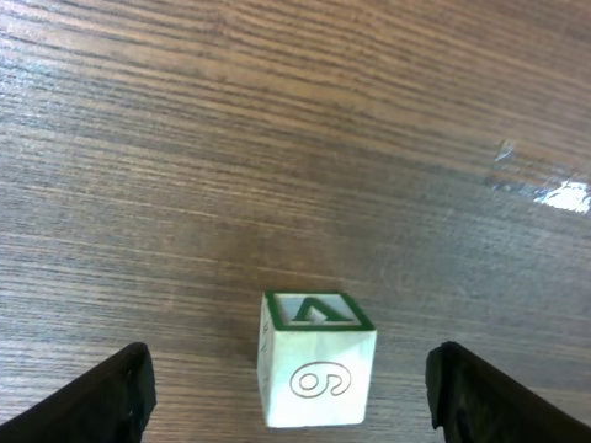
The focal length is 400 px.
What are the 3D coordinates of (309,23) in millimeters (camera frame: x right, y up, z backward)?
(4, 60, -121)

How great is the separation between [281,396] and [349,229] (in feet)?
0.186

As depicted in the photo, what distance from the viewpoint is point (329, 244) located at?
0.135 meters

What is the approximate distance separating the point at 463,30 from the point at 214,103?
8.5 centimetres

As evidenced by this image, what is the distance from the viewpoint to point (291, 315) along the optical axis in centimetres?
11.8

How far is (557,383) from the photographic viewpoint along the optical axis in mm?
167

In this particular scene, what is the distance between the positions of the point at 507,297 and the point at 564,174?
0.051 m

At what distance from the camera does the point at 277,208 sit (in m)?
0.130

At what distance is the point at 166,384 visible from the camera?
13.5 cm

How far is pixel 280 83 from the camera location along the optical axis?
12.2 centimetres

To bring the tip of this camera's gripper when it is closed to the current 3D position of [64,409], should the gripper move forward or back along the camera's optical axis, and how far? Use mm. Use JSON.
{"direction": "back", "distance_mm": 32}

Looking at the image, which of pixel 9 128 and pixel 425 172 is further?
pixel 425 172

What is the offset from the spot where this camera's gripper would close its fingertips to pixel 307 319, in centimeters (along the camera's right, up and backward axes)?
(0.4, 0.5, -2.2)

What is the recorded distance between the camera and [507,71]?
13.6cm

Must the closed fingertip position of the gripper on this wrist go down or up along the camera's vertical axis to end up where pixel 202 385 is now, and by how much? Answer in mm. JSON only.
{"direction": "down", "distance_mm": 23}

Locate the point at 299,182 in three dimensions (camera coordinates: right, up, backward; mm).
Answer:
(1, 13, -129)

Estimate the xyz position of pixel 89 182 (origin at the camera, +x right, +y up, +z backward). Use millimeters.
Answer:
(-61, 11, -118)

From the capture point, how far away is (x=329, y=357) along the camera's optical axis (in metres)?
0.111

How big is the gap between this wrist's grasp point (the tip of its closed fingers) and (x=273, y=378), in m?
0.018

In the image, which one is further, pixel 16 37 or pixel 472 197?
pixel 472 197

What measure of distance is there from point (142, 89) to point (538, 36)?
0.132 metres

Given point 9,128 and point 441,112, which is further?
point 441,112

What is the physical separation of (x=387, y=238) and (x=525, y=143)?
6.1 centimetres

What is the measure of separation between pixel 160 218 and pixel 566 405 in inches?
7.27

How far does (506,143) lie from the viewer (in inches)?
5.53
